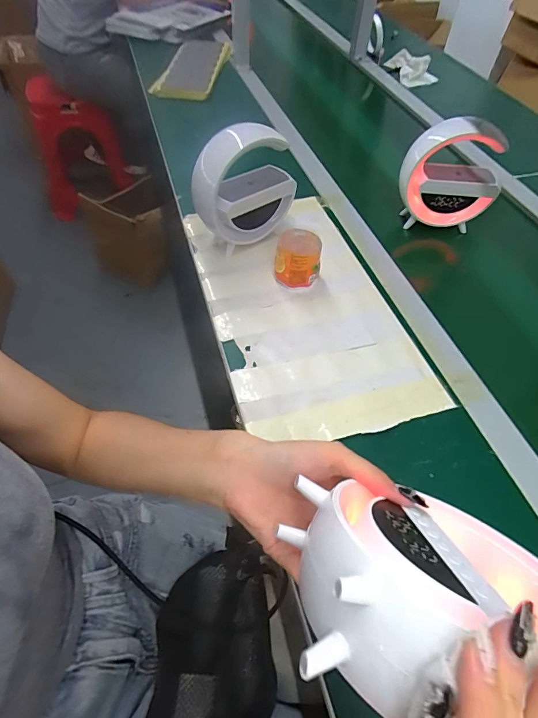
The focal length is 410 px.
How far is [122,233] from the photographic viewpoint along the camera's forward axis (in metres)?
1.563

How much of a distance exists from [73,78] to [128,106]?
0.783ft

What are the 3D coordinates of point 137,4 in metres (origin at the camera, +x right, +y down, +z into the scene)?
(-0.426, -1.145, 1.327)

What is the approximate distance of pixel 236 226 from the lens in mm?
573

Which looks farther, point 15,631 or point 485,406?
point 485,406

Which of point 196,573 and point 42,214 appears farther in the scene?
point 42,214

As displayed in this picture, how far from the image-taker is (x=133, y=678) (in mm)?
430

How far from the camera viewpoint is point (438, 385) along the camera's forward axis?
1.589 ft

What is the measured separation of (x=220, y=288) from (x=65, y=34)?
1.398 meters

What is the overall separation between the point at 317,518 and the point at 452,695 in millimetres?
114

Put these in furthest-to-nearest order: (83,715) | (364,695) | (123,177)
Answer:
1. (123,177)
2. (83,715)
3. (364,695)

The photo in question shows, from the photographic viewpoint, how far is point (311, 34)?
4.542 feet

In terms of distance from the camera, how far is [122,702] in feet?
1.370

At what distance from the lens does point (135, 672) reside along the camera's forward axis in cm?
43.3

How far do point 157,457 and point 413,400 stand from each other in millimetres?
287

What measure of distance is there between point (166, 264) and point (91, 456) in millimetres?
1237

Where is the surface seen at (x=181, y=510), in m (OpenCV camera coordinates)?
(-0.124, 0.214, 0.581)

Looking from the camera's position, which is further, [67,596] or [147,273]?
[147,273]

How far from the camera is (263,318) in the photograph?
54.2 centimetres

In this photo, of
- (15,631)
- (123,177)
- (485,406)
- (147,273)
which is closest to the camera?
(15,631)

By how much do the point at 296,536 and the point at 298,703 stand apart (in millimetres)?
373

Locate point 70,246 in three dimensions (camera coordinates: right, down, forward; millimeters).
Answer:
(-886, -500, 1831)

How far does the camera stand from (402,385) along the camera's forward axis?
47.9cm
